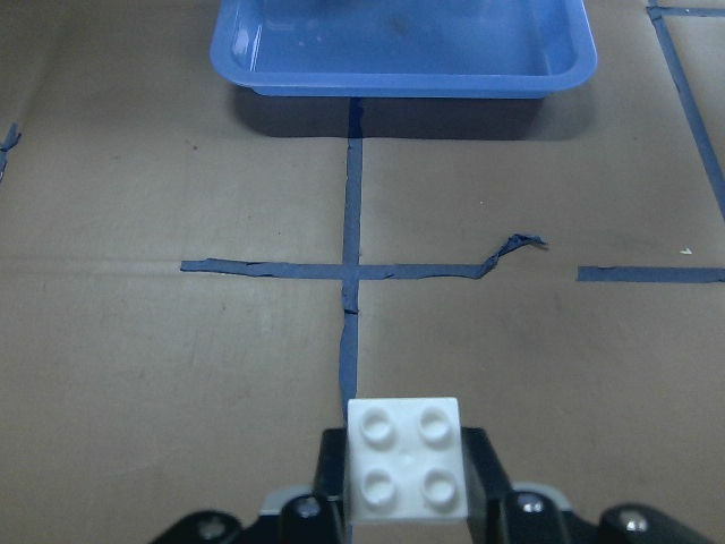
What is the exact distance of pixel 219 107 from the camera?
1.240ft

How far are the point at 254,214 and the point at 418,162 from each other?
0.374ft

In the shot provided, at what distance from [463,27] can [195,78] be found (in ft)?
0.70

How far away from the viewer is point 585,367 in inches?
11.19

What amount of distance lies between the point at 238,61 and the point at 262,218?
0.12m

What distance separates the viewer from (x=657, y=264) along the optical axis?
1.030ft

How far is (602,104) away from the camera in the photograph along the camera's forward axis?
1.236 feet

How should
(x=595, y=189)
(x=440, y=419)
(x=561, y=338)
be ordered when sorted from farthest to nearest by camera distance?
(x=595, y=189) → (x=561, y=338) → (x=440, y=419)

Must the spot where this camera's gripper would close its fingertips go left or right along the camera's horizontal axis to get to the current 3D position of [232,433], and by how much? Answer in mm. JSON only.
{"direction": "left", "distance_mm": 81}

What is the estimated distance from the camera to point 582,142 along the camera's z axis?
360 mm

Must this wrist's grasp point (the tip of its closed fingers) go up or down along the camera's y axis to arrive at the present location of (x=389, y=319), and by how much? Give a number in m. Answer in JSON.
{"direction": "up", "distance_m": 0.031}

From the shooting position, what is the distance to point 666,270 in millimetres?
312

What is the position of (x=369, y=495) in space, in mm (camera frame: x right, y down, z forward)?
(0, 60, 138)

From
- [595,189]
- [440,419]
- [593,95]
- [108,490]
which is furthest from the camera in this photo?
[593,95]

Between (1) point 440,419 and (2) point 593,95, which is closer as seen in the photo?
(1) point 440,419

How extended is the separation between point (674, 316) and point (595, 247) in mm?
58

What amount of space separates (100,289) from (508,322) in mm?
239

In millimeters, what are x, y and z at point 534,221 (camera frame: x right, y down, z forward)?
(104, -29, 330)

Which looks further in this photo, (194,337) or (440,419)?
(194,337)

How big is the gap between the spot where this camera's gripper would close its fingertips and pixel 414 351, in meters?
0.13

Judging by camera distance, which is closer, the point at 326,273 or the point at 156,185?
the point at 326,273

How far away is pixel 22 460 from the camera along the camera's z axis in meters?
0.26

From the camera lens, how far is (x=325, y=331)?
0.30 meters

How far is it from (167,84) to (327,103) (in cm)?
12.3

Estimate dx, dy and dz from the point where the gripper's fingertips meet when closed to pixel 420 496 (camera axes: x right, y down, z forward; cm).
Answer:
(0.3, 0.0, -2.2)

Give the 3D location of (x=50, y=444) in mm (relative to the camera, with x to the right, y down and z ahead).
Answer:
(-163, 91, 267)

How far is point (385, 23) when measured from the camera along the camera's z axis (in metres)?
0.42
